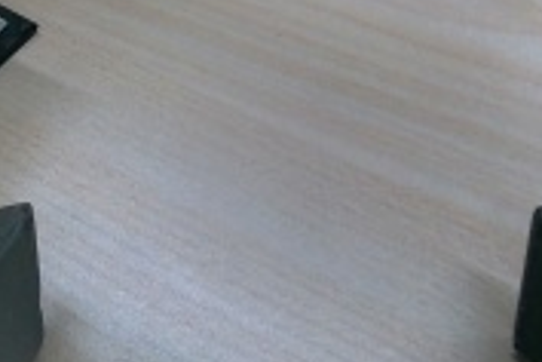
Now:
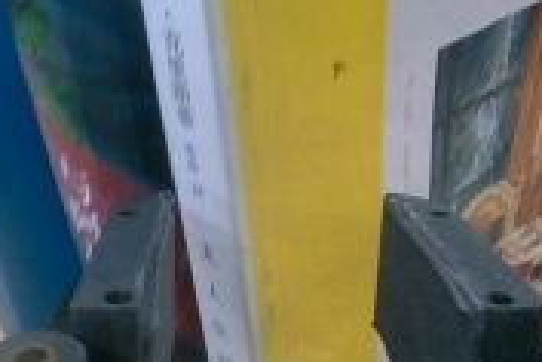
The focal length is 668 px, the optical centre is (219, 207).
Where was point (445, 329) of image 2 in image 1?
on the gripper
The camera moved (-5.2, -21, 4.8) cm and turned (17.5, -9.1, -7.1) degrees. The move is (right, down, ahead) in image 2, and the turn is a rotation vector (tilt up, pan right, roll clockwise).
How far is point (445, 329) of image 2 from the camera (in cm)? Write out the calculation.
In image 1: it moves with the camera, so can't triangulate
Estimated depth ≈ 7.7 cm
